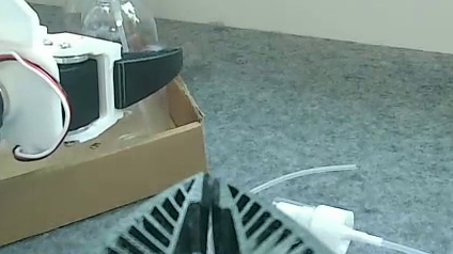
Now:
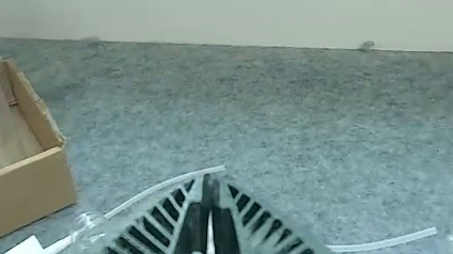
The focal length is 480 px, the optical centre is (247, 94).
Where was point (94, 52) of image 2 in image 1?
[219, 37]
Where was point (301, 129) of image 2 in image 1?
[434, 138]
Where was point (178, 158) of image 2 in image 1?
[305, 151]
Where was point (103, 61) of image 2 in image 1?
[227, 46]
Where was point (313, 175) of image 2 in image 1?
[449, 188]
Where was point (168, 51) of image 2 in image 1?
[291, 42]
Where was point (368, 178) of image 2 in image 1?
out of view
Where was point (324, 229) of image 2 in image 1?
out of view
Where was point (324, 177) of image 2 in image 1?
out of view
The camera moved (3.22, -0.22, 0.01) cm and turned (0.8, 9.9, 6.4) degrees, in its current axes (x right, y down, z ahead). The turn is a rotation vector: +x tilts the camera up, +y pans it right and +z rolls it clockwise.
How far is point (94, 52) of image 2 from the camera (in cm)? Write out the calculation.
Match in image 1: (219, 37)
Lens distortion: small
Corrected for the turn = (219, 37) rotated by (-0.8, -9.9, -6.4) degrees = (128, 51)
Parallax in x = 128 - 94 = 34 px
Pixels from centre = 128 - 247 = -119 px
Depth = (focal length * move right - pixels from centre * move ahead) / parallax = (480 * 3.22 - (-119) * 0.01) / 34 = (1545.6 - (-1.19)) / 34 = 1546.79 / 34 = 45.5 cm
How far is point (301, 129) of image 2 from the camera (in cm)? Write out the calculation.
Match in image 1: (434, 138)
Lens distortion: small
Corrected for the turn = (434, 138) rotated by (-0.8, -9.9, -6.4) degrees = (348, 127)
Parallax in x = 348 - 301 = 47 px
Pixels from centre = 348 - 247 = 101 px
Depth = (focal length * move right - pixels from centre * move ahead) / parallax = (480 * 3.22 - 101 * 0.01) / 47 = (1545.6 - 1.01) / 47 = 1544.59 / 47 = 32.9 cm
